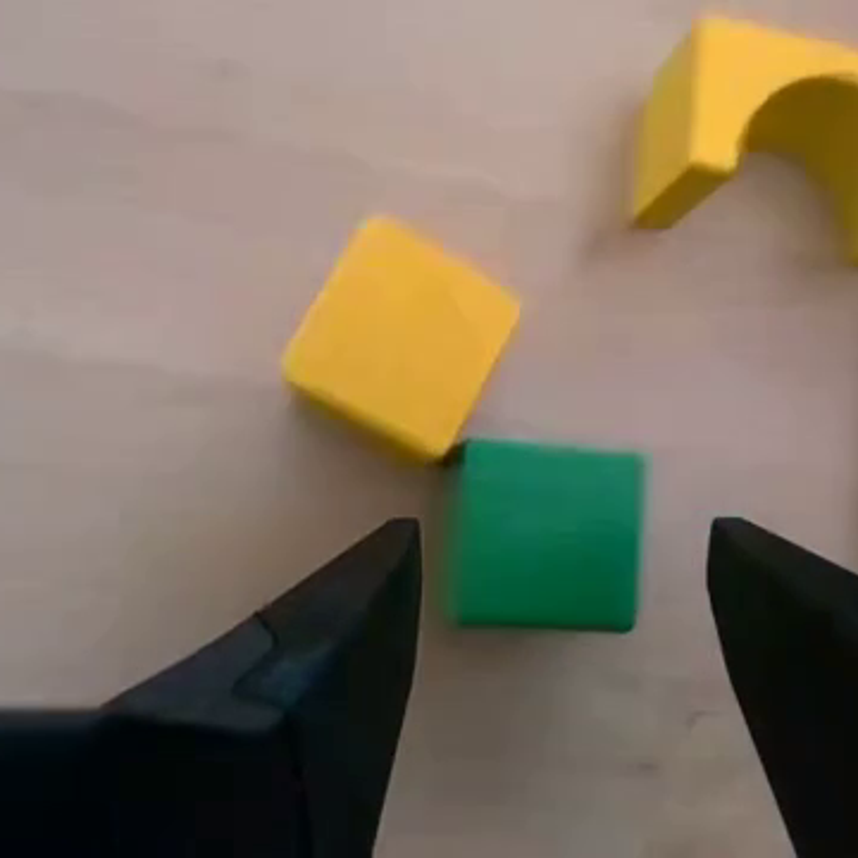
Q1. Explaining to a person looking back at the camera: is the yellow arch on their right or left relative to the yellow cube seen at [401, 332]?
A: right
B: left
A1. B

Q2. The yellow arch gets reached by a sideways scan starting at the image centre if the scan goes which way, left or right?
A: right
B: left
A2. A

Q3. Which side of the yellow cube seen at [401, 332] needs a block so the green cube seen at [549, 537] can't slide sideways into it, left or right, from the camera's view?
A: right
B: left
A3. A

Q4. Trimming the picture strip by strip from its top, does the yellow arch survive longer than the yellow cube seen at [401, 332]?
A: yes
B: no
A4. B

